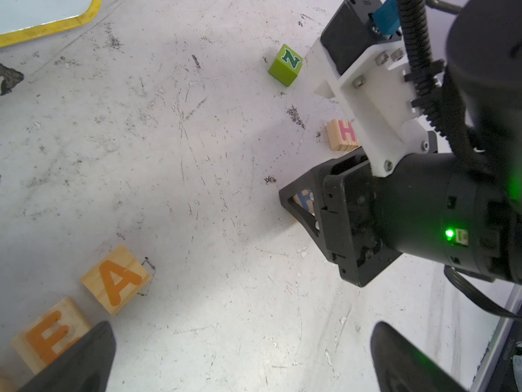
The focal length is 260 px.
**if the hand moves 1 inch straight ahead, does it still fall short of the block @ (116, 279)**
Yes

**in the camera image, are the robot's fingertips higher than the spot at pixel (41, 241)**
No

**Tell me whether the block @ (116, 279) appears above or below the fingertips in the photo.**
Above

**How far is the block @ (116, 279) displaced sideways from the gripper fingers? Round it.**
3 inches left

